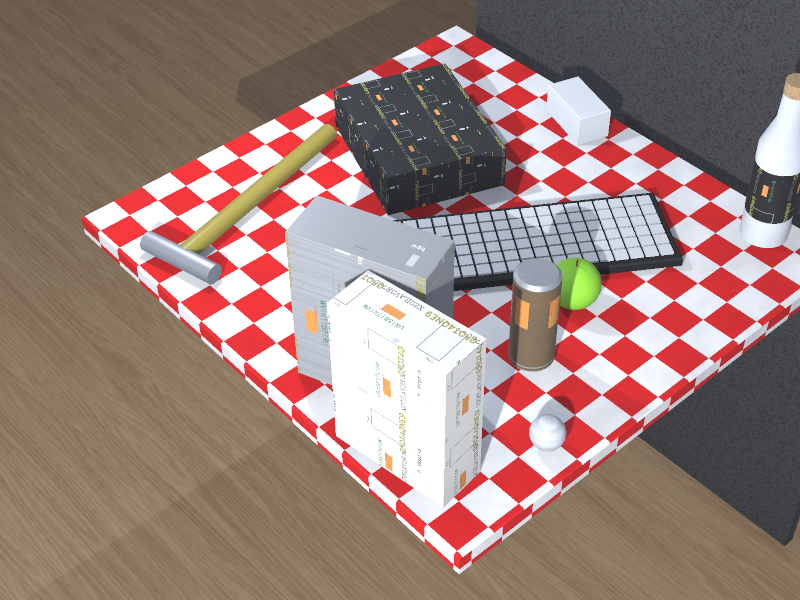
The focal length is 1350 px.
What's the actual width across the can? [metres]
0.05
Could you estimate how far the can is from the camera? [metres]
1.47
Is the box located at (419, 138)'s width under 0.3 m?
yes
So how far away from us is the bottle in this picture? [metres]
1.60
